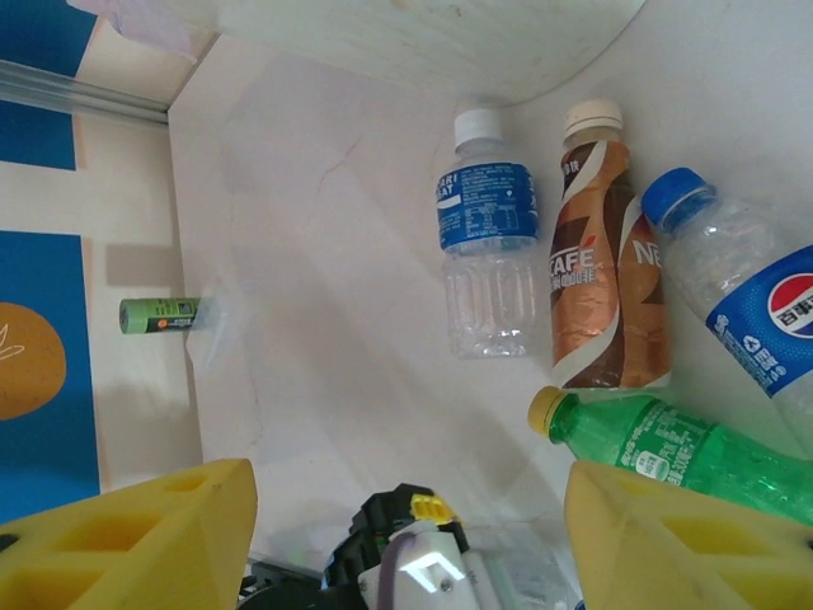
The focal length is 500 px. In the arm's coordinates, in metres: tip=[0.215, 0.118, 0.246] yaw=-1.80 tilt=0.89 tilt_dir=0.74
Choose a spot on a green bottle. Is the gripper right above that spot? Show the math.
Green bottle: pixel (642, 435)
Where the gripper would land: (733, 369)
Error right in the image ≈ -0.027 m
Error up in the image ≈ -0.030 m
Image right, in the arm's axes = (cos(yaw), sin(yaw)) = (cos(-1.80), sin(-1.80)) = (-0.227, -0.974)
Image up, in the arm's axes = (-sin(yaw), cos(yaw)) = (0.974, -0.227)
Move = error right × image right + error up × image up = -0.027 × (-0.227, -0.974) + (-0.030) × (0.974, -0.227) = (-0.023, 0.033) m
Goal = tip + move = (0.215, 0.118) + (-0.023, 0.033) = (0.192, 0.151) m
Distance to move = √((-0.023)² + 0.033²) = 0.040 m
Lined up (within 0.02 m)? 0.040 ≥ 0.02, so no
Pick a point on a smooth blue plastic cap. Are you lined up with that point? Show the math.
Smooth blue plastic cap: pixel (678, 183)
Where the gripper would land: (733, 369)
Error right in the image ≈ -0.017 m
Error up in the image ≈ 0.094 m
Image right, in the arm's axes = (cos(yaw), sin(yaw)) = (cos(-1.80), sin(-1.80)) = (-0.227, -0.974)
Image up, in the arm's axes = (-sin(yaw), cos(yaw)) = (0.974, -0.227)
Move = error right × image right + error up × image up = -0.017 × (-0.227, -0.974) + 0.094 × (0.974, -0.227) = (0.095, -0.005) m
Goal = tip + move = (0.215, 0.118) + (0.095, -0.005) = (0.310, 0.113) m
Distance to move = √(0.095² + (-0.005)²) = 0.095 m
Lined up (within 0.02 m)? 0.095 ≥ 0.02, so no
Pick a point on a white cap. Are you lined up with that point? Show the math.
White cap: pixel (593, 113)
Where the gripper would land: (733, 369)
Error right in the image ≈ -0.063 m
Error up in the image ≈ 0.140 m
Image right, in the arm's axes = (cos(yaw), sin(yaw)) = (cos(-1.80), sin(-1.80)) = (-0.227, -0.974)
Image up, in the arm's axes = (-sin(yaw), cos(yaw)) = (0.974, -0.227)
Move = error right × image right + error up × image up = -0.063 × (-0.227, -0.974) + 0.140 × (0.974, -0.227) = (0.151, 0.030) m
Goal = tip + move = (0.215, 0.118) + (0.151, 0.030) = (0.366, 0.148) m
Distance to move = √(0.151² + 0.030²) = 0.154 m
Lined up (within 0.02 m)? 0.154 ≥ 0.02, so no
